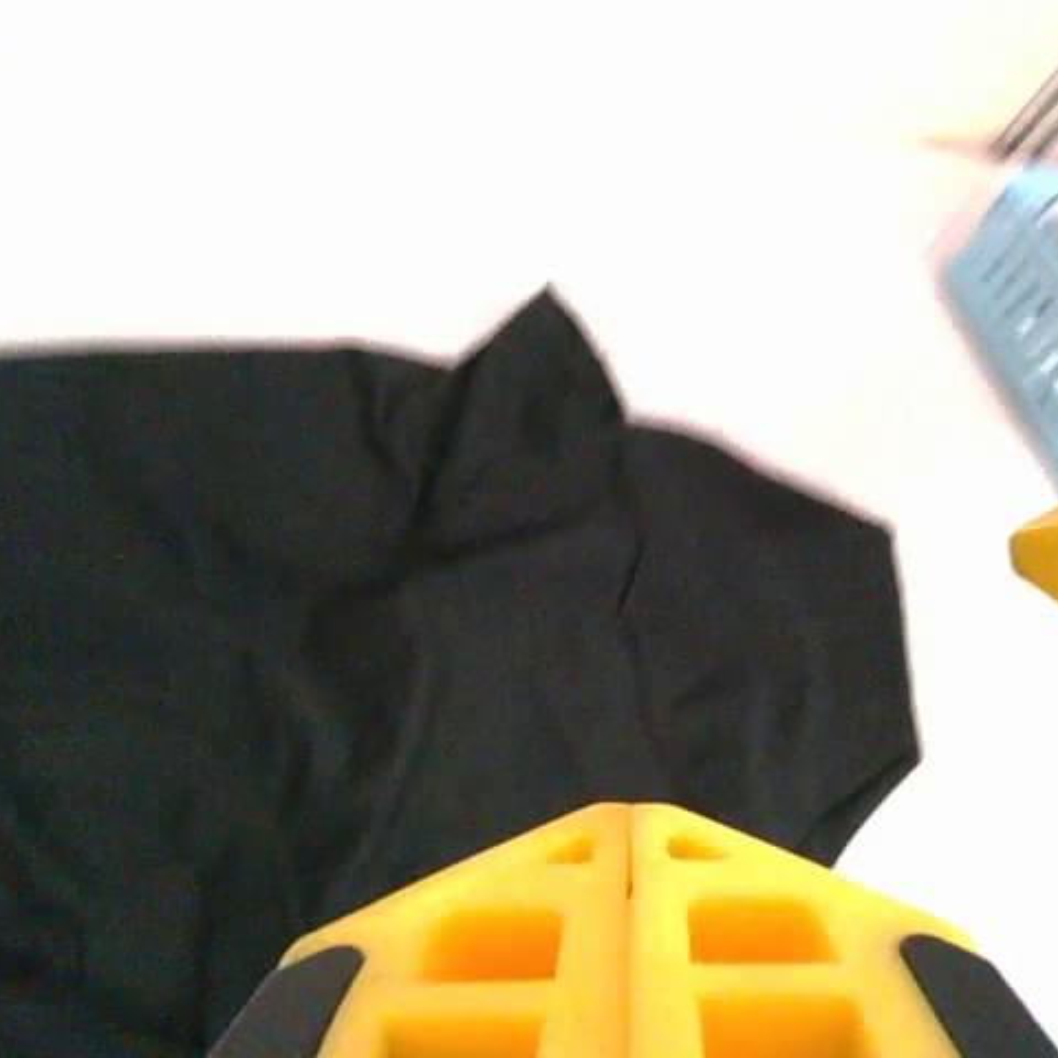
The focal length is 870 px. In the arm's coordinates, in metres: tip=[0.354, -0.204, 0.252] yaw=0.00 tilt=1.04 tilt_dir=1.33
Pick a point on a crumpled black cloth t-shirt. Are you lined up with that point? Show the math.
Crumpled black cloth t-shirt: at (243, 616)
Spot straight below the gripper: (376, 982)
Error right in the picture ≈ -0.062 m
Error up in the picture ≈ 0.117 m
Picture right, in the arm's axes = (cos(yaw), sin(yaw)) = (cos(0.00), sin(0.00)) = (1.000, 0.000)
Picture up, in the arm's axes = (-sin(yaw), cos(yaw)) = (0.000, 1.000)
Move = error right × picture right + error up × picture up = -0.062 × (1.000, 0.000) + 0.117 × (0.000, 1.000) = (-0.062, 0.117) m
Target = tip + move = (0.354, -0.204) + (-0.062, 0.117) = (0.292, -0.087) m
Length of the move = √((-0.062)² + 0.117²) = 0.132 m
Lined up (within 0.02 m)? 0.132 ≥ 0.02, so no
